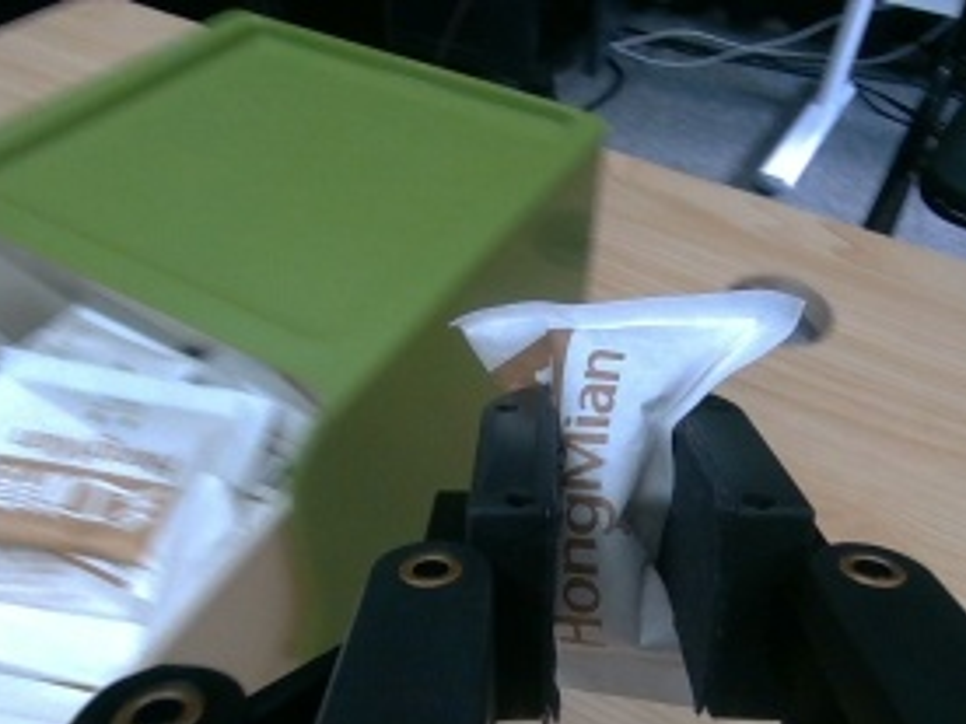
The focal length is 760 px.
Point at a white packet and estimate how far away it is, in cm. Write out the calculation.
Position in the image: (631, 358)
Opposite edges: (629, 300), (650, 699)
Size in pixels = sqrt((650 - 629)^2 + (699 - 300)^2) = 400 px
Real size: about 5.4 cm
Depth = focal length * real size / size in pixels = 760 * 5.4 / 400 = 10.3 cm
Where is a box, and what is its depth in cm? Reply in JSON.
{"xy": [288, 194], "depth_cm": 18.7}
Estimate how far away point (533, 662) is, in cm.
8.1
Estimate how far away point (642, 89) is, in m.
1.769
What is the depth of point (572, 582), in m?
0.098
